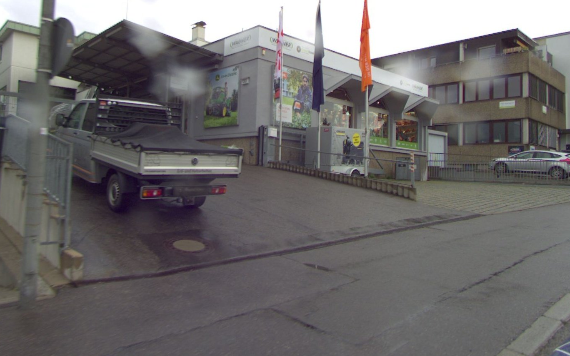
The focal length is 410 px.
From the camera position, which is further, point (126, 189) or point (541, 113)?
point (541, 113)

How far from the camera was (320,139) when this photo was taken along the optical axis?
17399mm

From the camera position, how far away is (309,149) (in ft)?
58.6

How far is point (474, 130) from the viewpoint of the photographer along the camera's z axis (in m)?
34.0

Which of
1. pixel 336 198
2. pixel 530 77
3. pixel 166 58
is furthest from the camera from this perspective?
pixel 530 77

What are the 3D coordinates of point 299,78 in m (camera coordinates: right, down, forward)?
(0.63, -4.28, 18.54)

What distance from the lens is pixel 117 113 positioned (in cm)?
781

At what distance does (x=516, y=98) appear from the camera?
104 ft

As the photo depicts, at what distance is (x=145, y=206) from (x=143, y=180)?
62 centimetres

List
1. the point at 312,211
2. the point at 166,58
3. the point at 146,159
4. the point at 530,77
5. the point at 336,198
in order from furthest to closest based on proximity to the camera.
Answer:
1. the point at 530,77
2. the point at 166,58
3. the point at 336,198
4. the point at 312,211
5. the point at 146,159

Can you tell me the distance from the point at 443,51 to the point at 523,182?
62.4ft

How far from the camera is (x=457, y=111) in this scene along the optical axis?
34.6 metres

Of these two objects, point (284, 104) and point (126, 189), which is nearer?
point (126, 189)

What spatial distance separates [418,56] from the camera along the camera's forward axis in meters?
37.7

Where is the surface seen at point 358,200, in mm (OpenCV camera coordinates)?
(1824, 541, 10819)

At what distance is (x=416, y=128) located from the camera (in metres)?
27.7

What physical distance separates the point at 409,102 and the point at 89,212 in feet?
70.7

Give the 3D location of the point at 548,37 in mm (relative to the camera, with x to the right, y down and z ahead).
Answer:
(23618, -12283, 39568)

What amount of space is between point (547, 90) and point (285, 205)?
108ft

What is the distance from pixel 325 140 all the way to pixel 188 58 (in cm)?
783

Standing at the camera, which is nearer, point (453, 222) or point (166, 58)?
point (453, 222)

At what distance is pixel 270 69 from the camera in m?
17.4

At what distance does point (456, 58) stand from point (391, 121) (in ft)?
47.9
